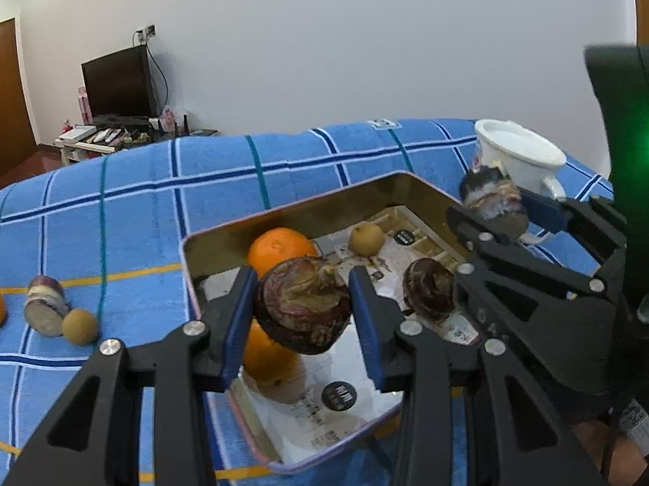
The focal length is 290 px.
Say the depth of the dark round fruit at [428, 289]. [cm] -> I'd estimate 15.8 centimetres.
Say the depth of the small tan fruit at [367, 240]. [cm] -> I'd estimate 21.5 centimetres.
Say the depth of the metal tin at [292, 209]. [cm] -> I'd estimate 20.9 centimetres.
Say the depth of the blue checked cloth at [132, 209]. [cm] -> I'd estimate 22.9 centimetres.
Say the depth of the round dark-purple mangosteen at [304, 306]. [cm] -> I'd estimate 10.0 centimetres.
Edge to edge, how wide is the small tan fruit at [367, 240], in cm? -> 2.7 centimetres, roughly.
